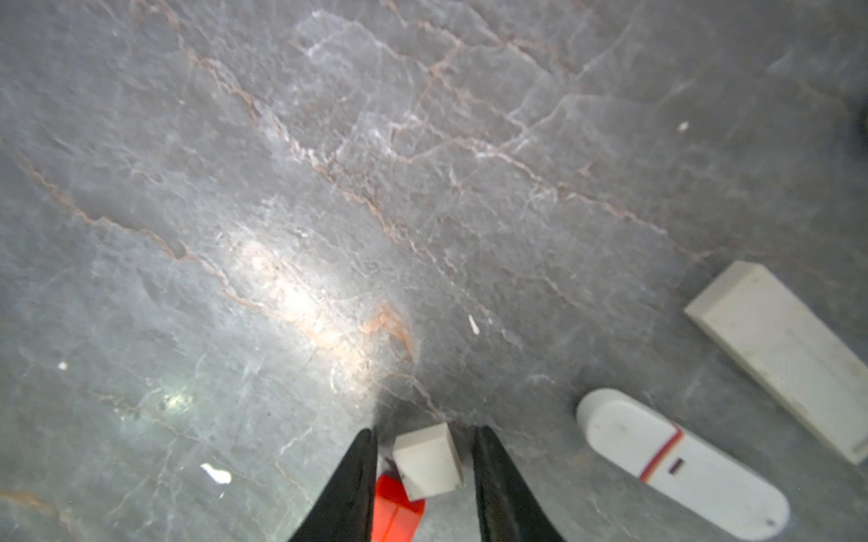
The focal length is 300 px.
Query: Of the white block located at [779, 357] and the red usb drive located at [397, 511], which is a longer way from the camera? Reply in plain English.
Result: Given the white block located at [779, 357] and the red usb drive located at [397, 511], the farther one from the lens is the red usb drive.
